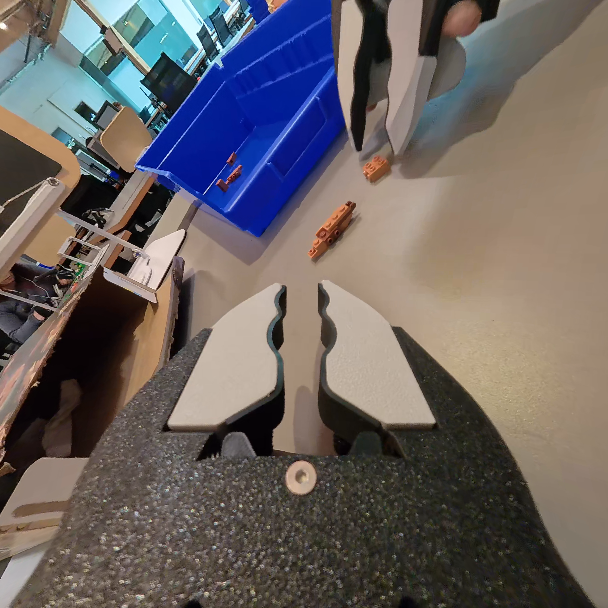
### The blue bin seen at (x=263, y=138) — depth? [cm] Tell me briefly.
Roughly 41.7cm from the viewpoint.

### Pixel (x=494, y=301) — depth? [cm] Tell me briefly.
Roughly 12.3cm from the viewpoint.

### The long assembly seen at (x=332, y=228) — depth? [cm] Tell me briefly.
Roughly 20.1cm from the viewpoint.

### The cardboard box seen at (x=98, y=345) — depth? [cm] Tell me briefly.
Roughly 39.5cm from the viewpoint.

